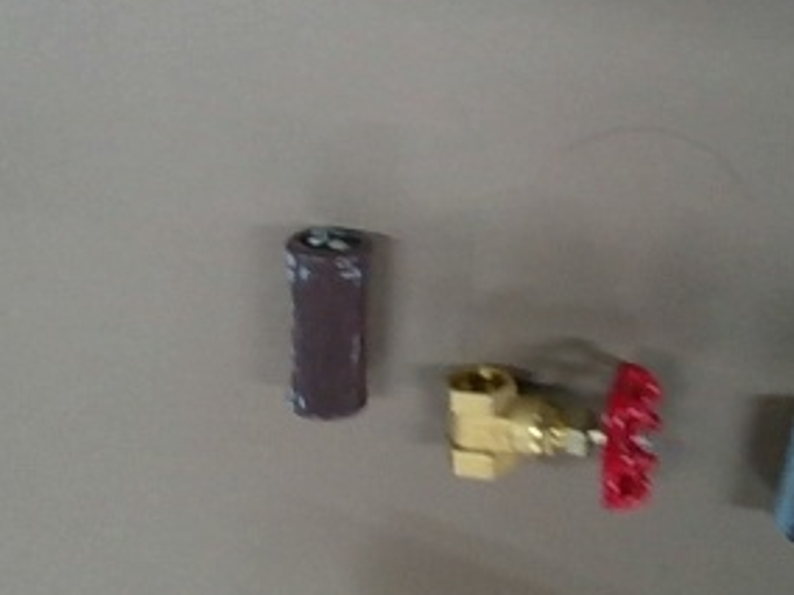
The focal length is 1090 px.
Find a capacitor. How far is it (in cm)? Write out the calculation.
Location: (325, 258)
Opposite edges: (328, 227), (328, 417)
Size in the image = 417 - 227 = 190 px
Real size: about 6.6 cm
Depth = focal length * real size / size in the image = 1090 * 6.6 / 190 = 37.9 cm
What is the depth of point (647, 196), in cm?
37.0
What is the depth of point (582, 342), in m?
0.390
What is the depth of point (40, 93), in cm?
37.1
